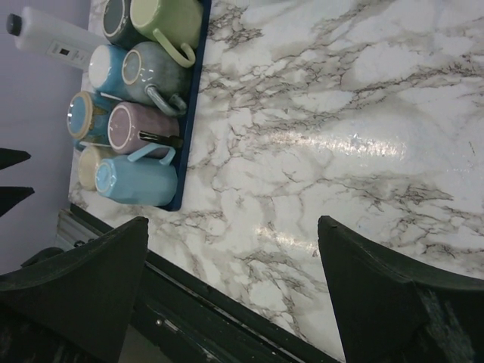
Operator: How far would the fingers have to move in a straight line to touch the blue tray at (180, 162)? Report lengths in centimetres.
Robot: 36.3
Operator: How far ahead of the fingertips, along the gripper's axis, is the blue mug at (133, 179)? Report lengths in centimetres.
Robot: 20.5
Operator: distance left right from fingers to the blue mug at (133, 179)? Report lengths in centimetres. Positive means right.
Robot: -15.5
